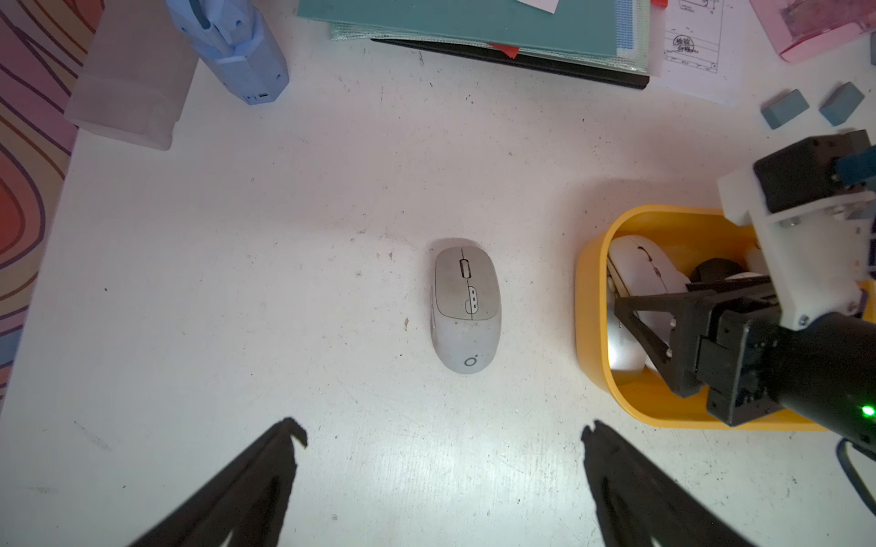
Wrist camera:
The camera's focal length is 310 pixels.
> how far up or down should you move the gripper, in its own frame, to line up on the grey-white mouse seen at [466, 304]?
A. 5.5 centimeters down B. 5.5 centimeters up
A
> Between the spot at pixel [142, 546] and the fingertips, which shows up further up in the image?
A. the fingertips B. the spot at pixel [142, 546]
A
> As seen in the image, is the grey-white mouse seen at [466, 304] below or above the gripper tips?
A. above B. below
A
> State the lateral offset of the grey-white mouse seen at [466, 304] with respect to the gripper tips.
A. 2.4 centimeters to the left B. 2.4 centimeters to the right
B
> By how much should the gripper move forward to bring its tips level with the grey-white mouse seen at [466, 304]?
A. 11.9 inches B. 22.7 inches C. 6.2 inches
C
